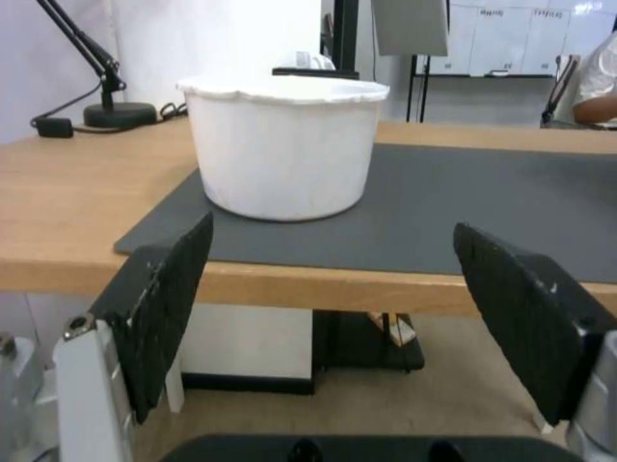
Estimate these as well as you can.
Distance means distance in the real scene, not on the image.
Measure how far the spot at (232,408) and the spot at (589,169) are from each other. approx. 109.2 cm
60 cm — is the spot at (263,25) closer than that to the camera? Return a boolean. false
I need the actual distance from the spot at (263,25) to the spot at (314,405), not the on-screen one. approx. 93.3 cm
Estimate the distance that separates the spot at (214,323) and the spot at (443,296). approx. 96.5 cm
